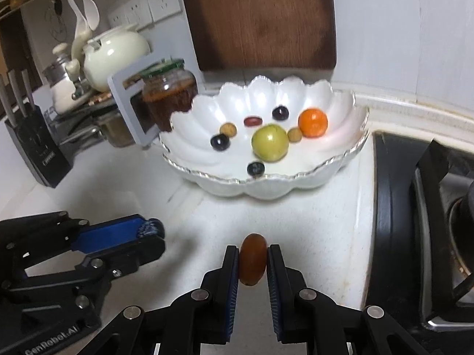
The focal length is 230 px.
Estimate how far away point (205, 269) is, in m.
0.214
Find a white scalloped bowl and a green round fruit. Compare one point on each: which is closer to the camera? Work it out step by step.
White scalloped bowl: pixel (195, 151), depth ≈ 32.7 cm
Green round fruit: pixel (270, 143), depth ≈ 27.4 cm
Depths: 27.4 < 32.7
Closer to the camera: green round fruit
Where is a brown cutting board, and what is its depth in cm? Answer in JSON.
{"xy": [258, 0], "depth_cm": 26.7}
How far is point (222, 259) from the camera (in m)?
0.220
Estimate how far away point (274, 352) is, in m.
0.147
